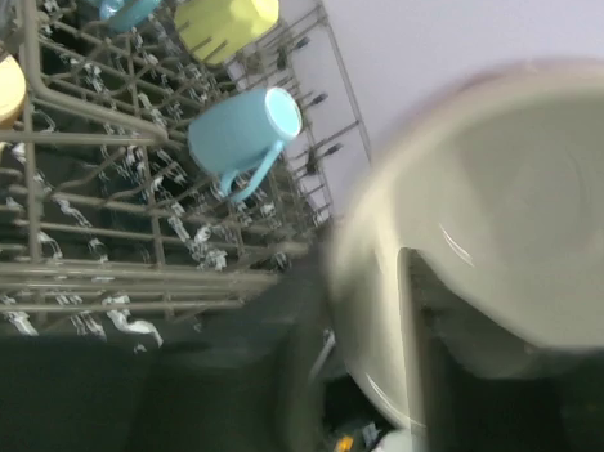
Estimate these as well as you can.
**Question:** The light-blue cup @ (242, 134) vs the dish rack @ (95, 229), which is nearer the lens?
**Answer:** dish rack

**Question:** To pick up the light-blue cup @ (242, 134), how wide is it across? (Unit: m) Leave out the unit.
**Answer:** 0.125

